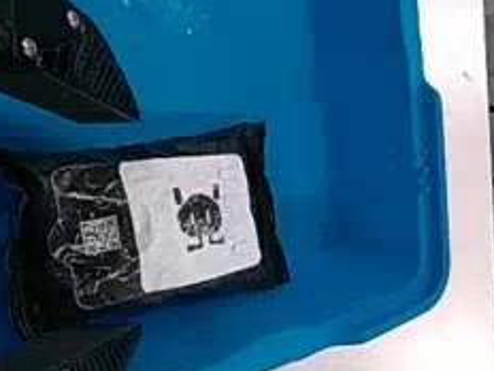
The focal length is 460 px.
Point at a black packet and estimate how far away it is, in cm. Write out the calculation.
Location: (147, 229)
Endpoints: (12, 239), (266, 184)
Size in the image = √((266 − 12)² + (239 − 184)²) = 260 px
Real size ≈ 11.4 cm
Distance from the camera = focal length × real size ÷ size in the image = 460 × 11.4 ÷ 260 = 20.2 cm
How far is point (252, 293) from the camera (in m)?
0.232
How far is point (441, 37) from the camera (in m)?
0.367
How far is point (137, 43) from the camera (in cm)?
22.7
